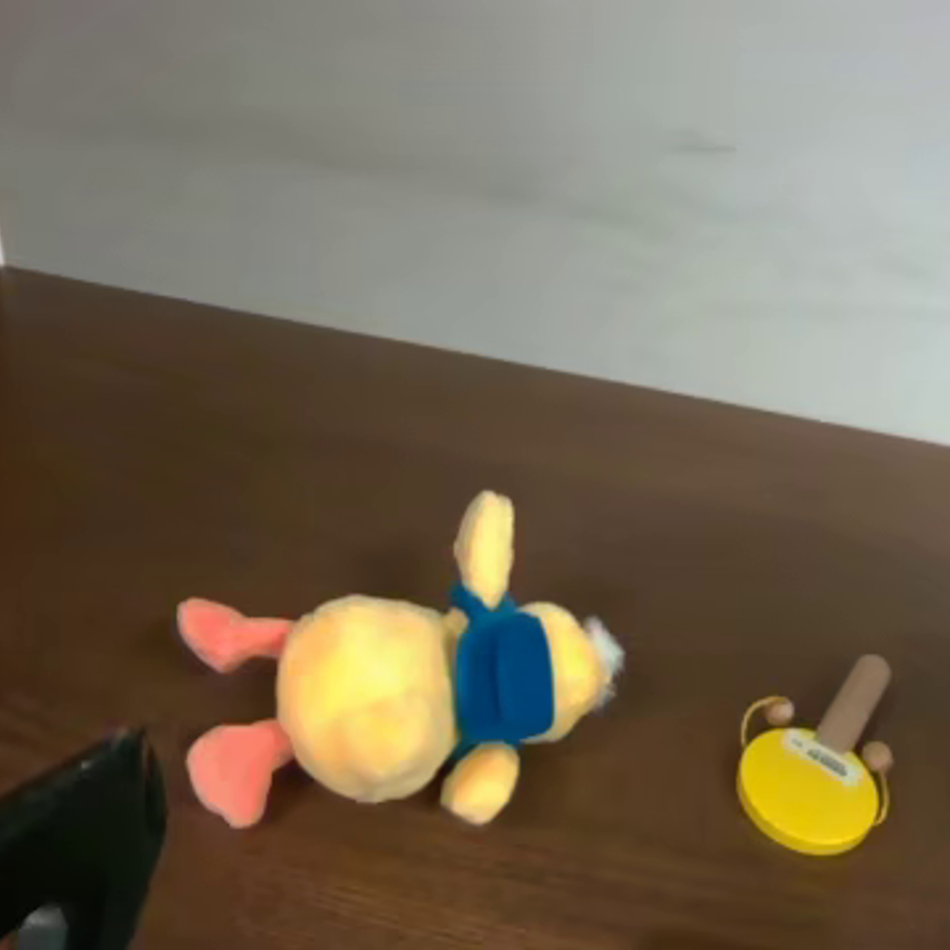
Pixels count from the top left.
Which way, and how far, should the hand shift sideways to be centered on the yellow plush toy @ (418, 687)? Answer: It's 48 mm left.
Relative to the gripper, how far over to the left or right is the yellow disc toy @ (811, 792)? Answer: 88 mm right.
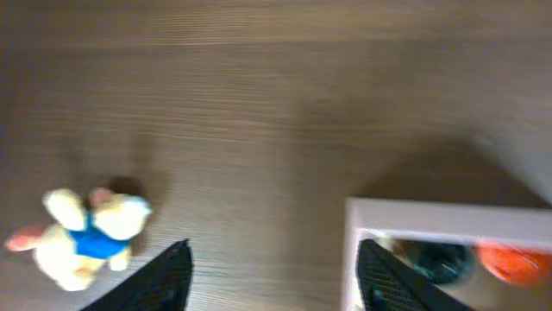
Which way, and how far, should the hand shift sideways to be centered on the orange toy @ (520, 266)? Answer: It's 204 mm right.
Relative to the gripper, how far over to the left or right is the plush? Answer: 196 mm left.
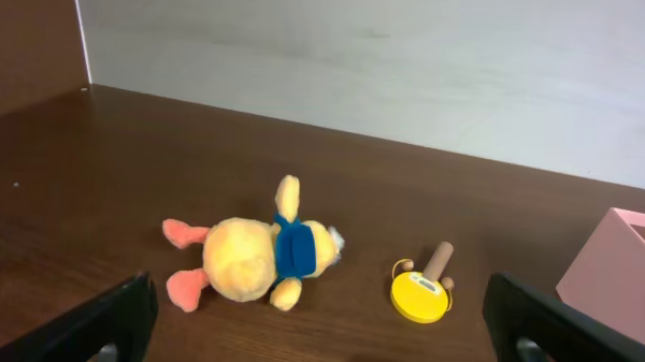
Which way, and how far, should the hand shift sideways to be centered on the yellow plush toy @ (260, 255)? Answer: It's 48 mm left.
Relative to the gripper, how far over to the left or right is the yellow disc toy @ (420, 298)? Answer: 88 mm right.
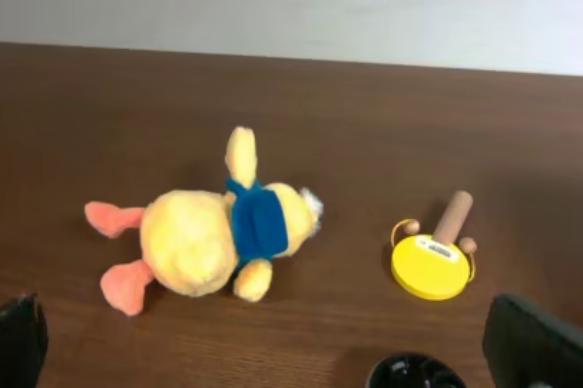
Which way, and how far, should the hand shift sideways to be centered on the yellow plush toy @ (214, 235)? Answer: It's 32 mm left.
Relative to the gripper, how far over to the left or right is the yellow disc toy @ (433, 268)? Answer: 111 mm right.
